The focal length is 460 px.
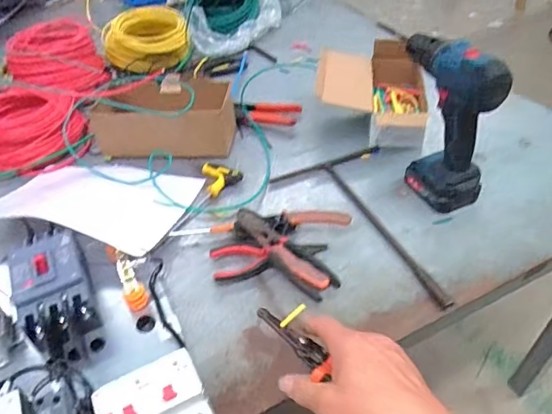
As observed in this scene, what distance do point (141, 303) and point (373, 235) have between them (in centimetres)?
31.1

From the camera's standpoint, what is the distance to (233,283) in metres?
0.590

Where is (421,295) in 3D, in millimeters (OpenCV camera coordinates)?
(172, 105, 557)

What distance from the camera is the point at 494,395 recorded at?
1059 mm

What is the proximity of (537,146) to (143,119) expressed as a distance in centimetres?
62.6

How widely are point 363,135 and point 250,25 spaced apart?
0.436 m

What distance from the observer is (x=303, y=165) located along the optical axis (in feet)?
2.523

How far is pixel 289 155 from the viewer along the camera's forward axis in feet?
2.560

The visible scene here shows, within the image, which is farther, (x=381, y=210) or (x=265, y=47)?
(x=265, y=47)

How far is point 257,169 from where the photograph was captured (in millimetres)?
743

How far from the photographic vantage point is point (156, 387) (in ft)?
1.339

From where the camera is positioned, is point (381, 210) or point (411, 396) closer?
point (411, 396)

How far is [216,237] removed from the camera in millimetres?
636

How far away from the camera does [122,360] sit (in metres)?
0.511

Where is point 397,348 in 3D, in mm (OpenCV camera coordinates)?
(100, 116, 387)

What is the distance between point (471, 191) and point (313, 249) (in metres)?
0.234

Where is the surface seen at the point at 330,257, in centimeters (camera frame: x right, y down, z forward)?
(7.1, 6.6, 60.7)

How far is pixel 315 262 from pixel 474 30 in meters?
2.381

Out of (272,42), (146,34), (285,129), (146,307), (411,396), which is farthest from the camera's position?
(272,42)

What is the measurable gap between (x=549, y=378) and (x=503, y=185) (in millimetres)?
652

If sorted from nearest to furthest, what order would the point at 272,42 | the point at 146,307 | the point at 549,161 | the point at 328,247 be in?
the point at 146,307 < the point at 328,247 < the point at 549,161 < the point at 272,42

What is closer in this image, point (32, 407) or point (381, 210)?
point (32, 407)

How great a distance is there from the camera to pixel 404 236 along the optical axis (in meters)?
0.627
